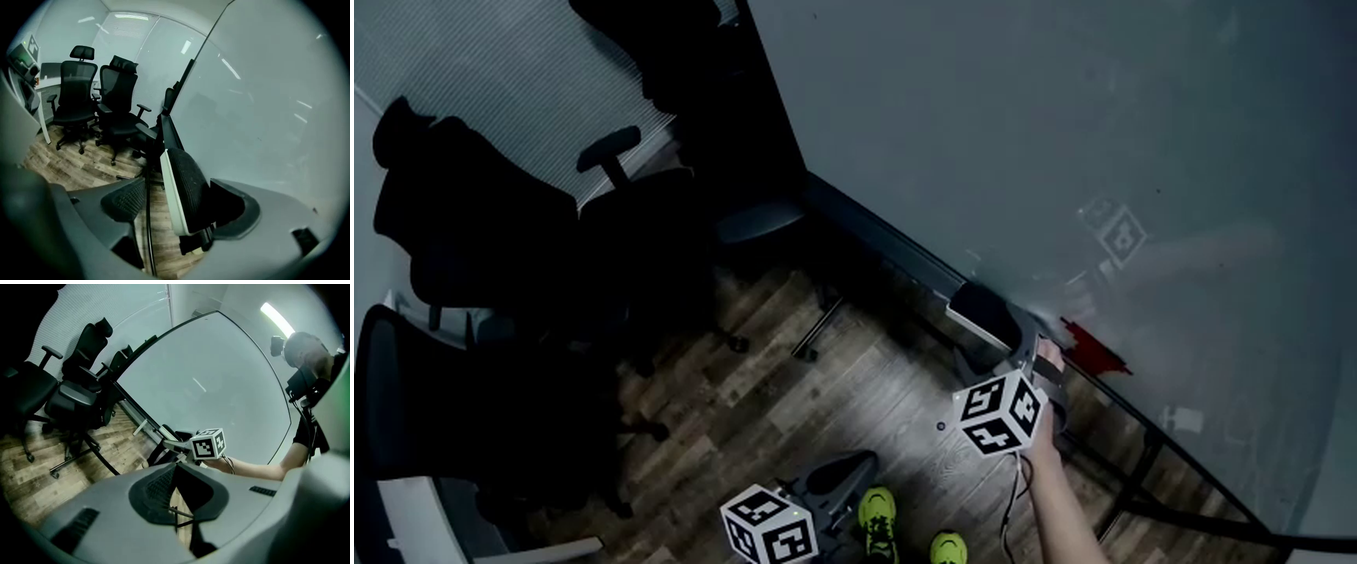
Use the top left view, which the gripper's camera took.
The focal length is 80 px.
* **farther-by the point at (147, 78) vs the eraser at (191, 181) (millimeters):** 934
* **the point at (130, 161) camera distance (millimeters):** 886
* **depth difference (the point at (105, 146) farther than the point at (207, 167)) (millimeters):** 704
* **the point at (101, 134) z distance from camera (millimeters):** 847
